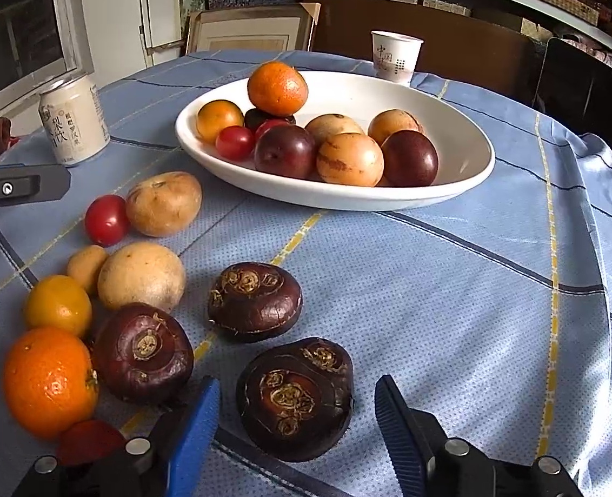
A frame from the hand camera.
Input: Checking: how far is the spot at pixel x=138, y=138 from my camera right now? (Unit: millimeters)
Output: About 307 mm from the camera.
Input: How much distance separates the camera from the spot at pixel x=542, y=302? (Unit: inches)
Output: Roughly 6.4 in.
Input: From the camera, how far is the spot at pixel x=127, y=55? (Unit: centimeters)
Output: It's about 117.5 cm away.
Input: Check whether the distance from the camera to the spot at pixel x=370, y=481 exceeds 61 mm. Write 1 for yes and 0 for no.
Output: 1
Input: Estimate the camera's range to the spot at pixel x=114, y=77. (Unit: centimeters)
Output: It's 117.0 cm away.
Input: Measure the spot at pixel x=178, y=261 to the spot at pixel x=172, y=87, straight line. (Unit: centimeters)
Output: My estimate is 41.4 cm.
